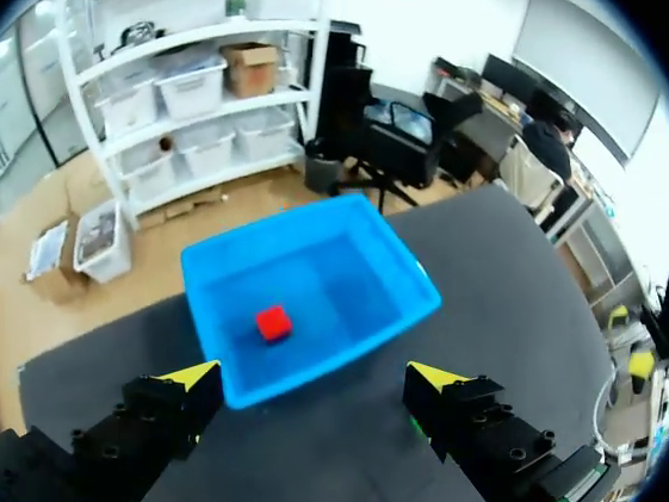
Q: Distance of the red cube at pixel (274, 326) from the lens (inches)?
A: 9.8 inches
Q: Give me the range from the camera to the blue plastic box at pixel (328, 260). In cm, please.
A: 33.0 centimeters
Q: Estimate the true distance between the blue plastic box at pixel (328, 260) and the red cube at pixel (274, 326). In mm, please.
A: 123 millimeters
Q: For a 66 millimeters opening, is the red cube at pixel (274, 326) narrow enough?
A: yes
